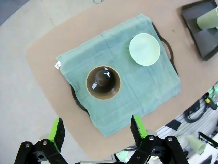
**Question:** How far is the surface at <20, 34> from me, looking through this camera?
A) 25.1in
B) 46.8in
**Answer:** B

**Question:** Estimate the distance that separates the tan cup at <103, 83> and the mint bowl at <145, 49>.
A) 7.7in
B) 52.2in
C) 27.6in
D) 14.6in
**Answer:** A

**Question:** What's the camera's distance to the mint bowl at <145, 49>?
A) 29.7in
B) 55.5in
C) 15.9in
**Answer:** C

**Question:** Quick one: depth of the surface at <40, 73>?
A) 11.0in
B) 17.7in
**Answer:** B

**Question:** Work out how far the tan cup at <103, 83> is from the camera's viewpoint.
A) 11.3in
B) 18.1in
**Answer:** B

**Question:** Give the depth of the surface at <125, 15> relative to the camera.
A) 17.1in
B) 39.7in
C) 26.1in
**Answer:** A

